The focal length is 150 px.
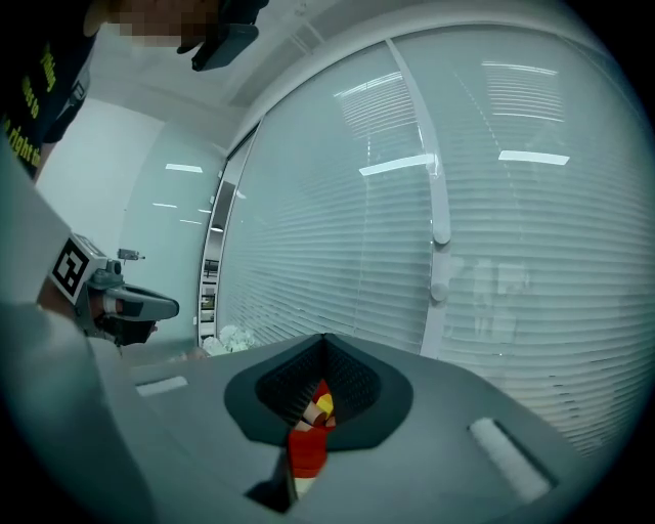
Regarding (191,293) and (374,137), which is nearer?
(374,137)

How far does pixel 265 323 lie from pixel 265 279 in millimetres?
164

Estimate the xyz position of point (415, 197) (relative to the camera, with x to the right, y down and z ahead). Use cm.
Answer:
(18.3, -13.1, 28.3)

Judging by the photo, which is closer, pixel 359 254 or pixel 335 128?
pixel 359 254

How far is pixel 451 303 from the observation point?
0.219 m

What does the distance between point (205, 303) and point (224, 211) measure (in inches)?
47.19

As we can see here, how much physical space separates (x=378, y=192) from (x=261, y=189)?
0.591m

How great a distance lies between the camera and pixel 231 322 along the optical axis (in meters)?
0.707

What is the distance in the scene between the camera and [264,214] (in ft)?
2.056

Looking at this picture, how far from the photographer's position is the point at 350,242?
0.364m

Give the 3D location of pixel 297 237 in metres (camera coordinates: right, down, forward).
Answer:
(-0.093, -0.068, 0.478)

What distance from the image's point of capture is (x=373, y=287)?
1.038ft

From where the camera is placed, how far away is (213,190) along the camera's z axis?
1461mm

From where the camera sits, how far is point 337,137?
1.445ft

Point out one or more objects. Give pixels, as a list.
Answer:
- yellow block (323, 406)
- red container (306, 450)

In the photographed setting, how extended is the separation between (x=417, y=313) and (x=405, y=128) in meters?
0.445

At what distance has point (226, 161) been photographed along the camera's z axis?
59.53 inches

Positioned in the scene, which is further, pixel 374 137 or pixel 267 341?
pixel 267 341
